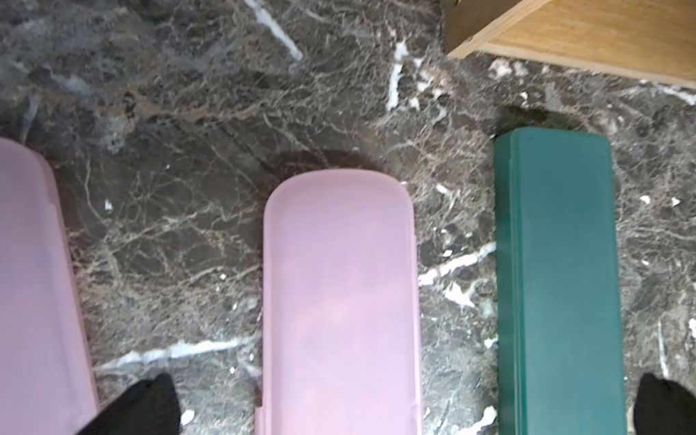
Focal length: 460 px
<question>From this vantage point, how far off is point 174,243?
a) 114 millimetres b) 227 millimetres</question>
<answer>b) 227 millimetres</answer>
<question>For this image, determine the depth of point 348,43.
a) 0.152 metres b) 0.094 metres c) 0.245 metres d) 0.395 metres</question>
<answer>c) 0.245 metres</answer>
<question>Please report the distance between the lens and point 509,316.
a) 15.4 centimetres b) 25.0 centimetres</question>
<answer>b) 25.0 centimetres</answer>
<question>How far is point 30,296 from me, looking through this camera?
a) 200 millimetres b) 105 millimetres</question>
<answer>a) 200 millimetres</answer>
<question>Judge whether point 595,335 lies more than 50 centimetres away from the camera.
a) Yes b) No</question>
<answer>b) No</answer>
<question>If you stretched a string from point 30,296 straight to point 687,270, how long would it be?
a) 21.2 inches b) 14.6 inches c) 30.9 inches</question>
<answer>b) 14.6 inches</answer>
